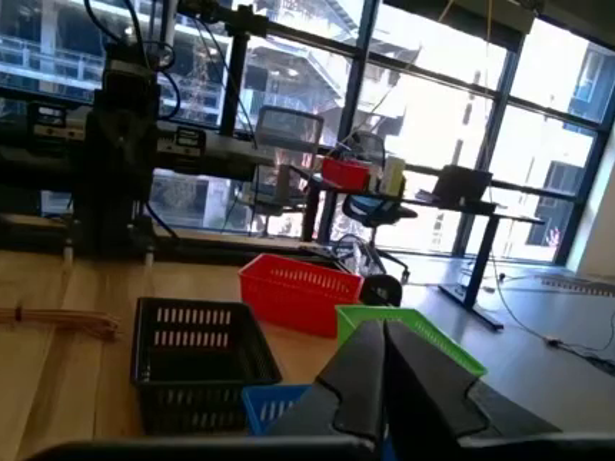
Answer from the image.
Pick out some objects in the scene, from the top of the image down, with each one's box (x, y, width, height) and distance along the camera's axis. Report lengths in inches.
1. office chair: [252, 106, 73, 130]; 138.9 in
2. office chair: [342, 132, 76, 151]; 118.0 in
3. red storage bin: [322, 157, 47, 33]; 98.3 in
4. red plastic basket: [239, 253, 124, 85]; 22.9 in
5. black plastic basket: [132, 298, 148, 137]; 18.7 in

